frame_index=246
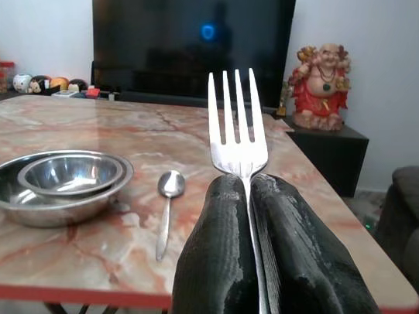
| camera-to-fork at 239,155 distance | 12.3 cm |
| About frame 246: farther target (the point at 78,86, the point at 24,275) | The point at 78,86 |
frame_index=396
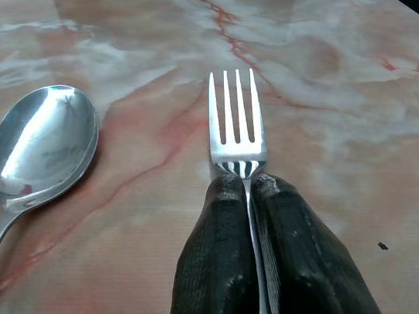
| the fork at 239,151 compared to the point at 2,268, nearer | The point at 2,268 |
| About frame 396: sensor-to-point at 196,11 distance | 28.3 cm |
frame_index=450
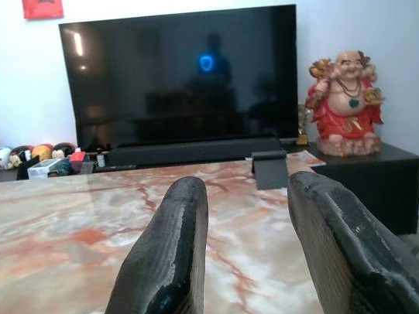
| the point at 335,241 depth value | 6.5 cm |
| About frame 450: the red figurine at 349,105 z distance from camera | 127.0 cm |
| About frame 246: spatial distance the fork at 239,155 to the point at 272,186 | 3.9 cm |
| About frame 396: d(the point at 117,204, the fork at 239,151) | 5.5 cm |
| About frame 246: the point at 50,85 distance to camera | 174.0 cm |
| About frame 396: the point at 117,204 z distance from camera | 12.0 cm |
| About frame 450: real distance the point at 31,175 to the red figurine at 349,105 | 132.3 cm |
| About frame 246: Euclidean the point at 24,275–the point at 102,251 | 6.8 cm |
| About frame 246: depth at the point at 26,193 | 37.8 cm |
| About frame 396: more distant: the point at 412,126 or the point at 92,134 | The point at 412,126 |
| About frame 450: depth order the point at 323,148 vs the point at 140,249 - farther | The point at 323,148 |
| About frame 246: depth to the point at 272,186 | 8.5 cm |
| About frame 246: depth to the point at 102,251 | 32.5 cm |
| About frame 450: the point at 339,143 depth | 127.6 cm |
